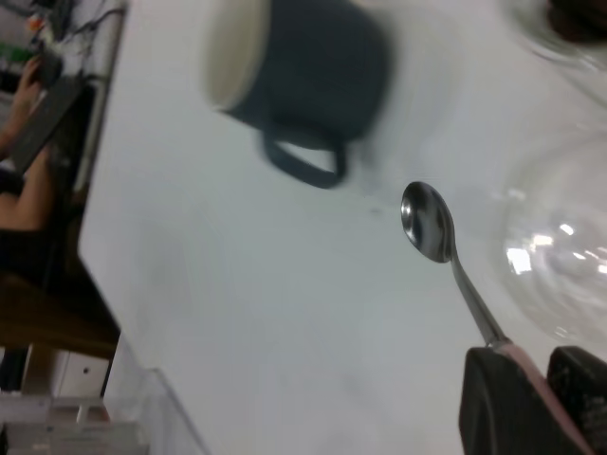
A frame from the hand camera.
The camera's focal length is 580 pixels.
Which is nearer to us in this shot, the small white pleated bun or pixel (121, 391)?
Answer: can't see any small white pleated bun
